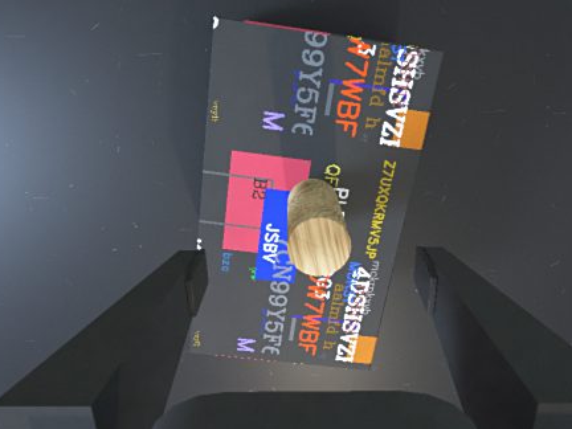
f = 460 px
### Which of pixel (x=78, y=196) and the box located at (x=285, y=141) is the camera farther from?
Pixel (x=78, y=196)

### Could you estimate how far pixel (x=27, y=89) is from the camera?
Around 0.299m

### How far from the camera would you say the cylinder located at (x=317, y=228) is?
Around 0.173m

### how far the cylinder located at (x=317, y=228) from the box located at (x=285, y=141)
Around 0.056m

